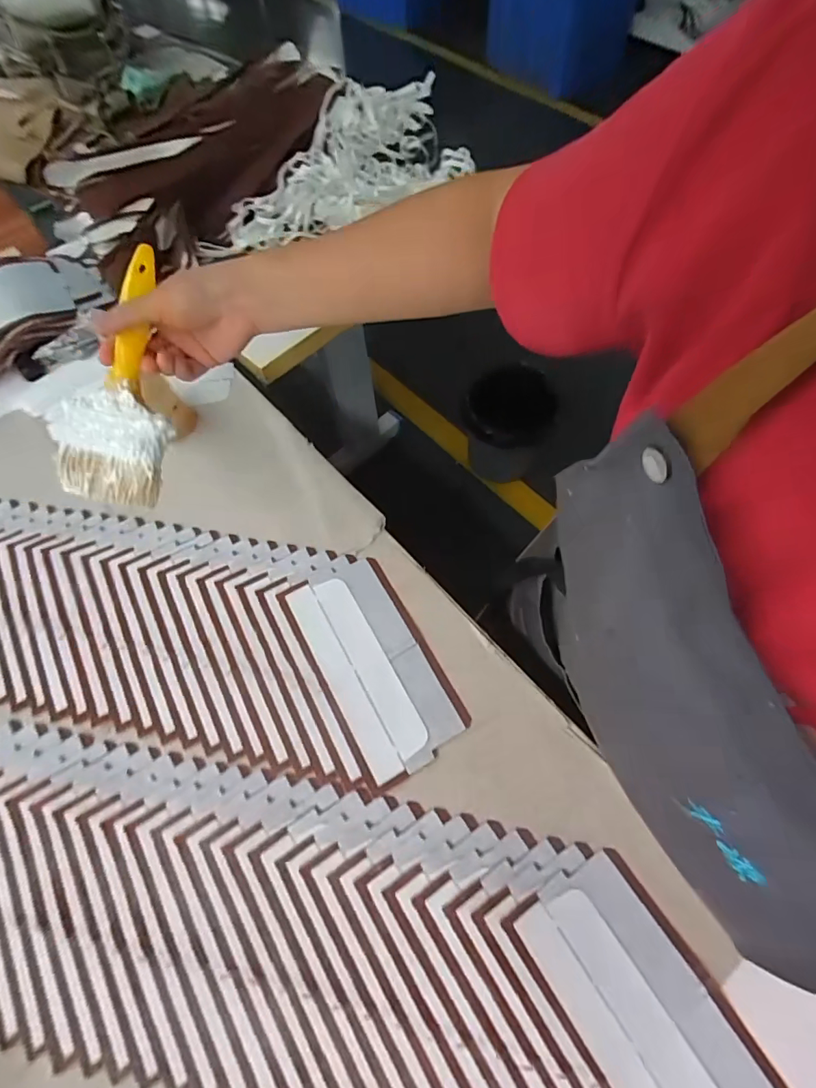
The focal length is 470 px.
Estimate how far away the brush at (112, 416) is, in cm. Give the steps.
Edges: (130, 262), (154, 506)
Actual span across the view ≈ 19.5 cm
Span in pixels = sqrt((154 - 130)^2 + (506 - 262)^2) = 245 px
Distance = focal length * actual span / span in pixels = 470 * 19.5 / 245 = 37.4 cm
